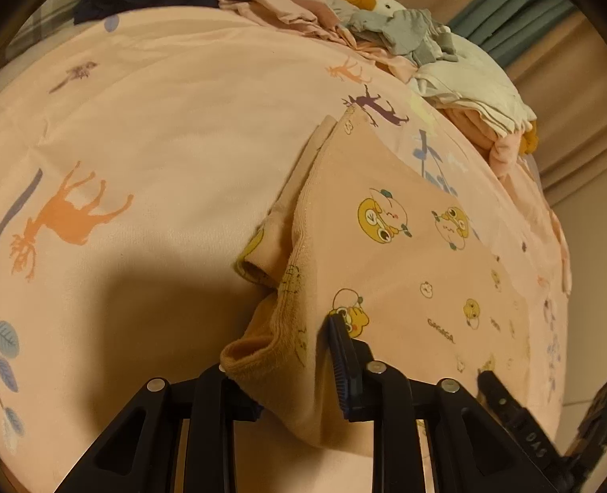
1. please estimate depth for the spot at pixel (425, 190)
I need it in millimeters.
It's about 195 millimeters away.
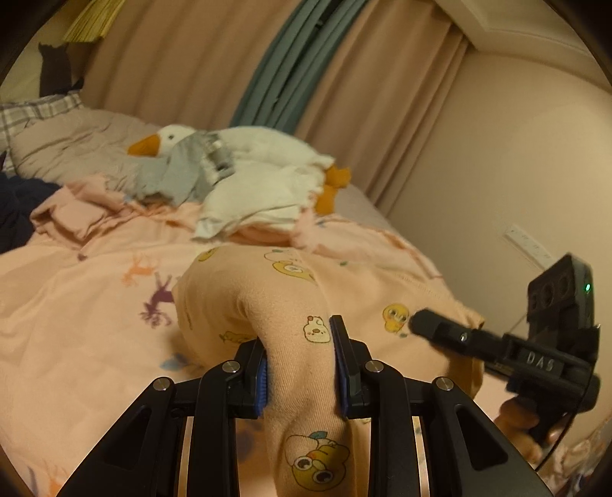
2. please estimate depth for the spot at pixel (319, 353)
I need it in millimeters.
It's about 89 millimeters away.
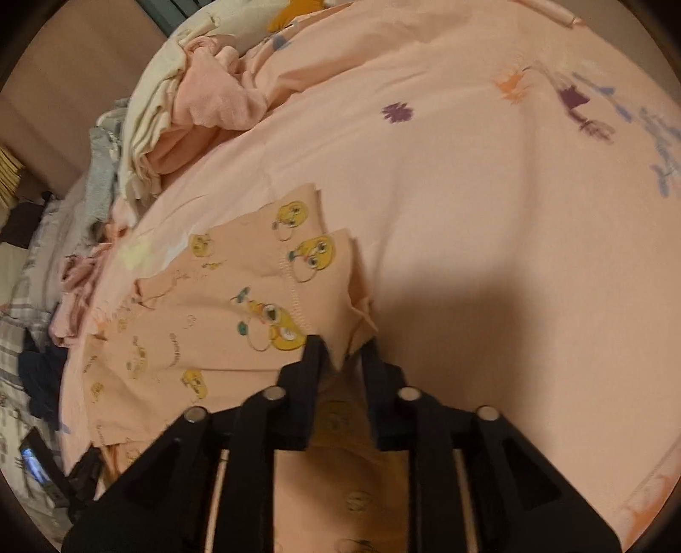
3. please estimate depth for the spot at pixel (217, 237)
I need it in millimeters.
It's about 205 millimeters away.
